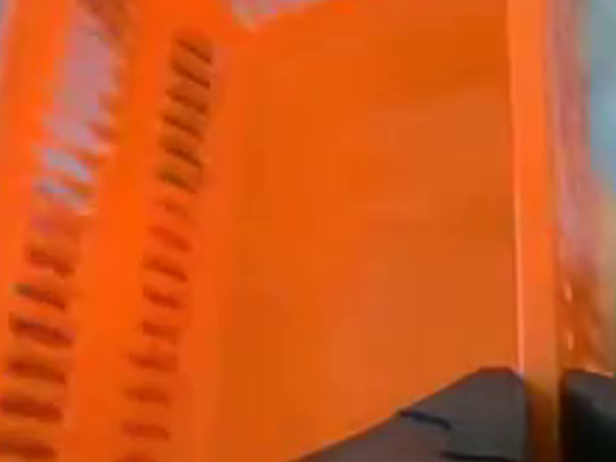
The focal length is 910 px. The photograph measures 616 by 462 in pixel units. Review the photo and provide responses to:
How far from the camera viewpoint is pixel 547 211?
109 mm

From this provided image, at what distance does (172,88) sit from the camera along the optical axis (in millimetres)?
241

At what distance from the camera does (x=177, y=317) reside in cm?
22.1

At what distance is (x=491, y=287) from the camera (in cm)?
19.0

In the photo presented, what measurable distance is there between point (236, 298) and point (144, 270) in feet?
0.073

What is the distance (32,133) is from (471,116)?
0.318 ft

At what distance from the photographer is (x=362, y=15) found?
0.242 m

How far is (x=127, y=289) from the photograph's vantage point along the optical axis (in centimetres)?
21.5

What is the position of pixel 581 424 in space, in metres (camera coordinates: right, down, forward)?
(0.027, 0.019, 0.085)

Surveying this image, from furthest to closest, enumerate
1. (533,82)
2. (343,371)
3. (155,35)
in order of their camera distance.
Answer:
1. (155,35)
2. (343,371)
3. (533,82)

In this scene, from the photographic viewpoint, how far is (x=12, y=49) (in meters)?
0.210

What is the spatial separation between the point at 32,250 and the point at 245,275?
1.94 inches

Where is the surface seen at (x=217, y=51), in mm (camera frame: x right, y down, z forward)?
(-23, -48, 254)

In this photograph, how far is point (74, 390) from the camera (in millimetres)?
199

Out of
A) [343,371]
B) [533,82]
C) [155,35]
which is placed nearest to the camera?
[533,82]

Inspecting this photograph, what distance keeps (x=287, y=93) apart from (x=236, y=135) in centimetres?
1.7

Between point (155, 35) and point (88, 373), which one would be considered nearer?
point (88, 373)

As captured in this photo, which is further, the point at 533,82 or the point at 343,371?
the point at 343,371

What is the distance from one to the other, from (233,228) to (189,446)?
0.179 ft

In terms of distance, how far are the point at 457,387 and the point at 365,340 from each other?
110 mm

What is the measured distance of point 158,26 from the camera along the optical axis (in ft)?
0.799

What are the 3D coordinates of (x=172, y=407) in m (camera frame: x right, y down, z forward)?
(-0.030, 0.040, 0.213)
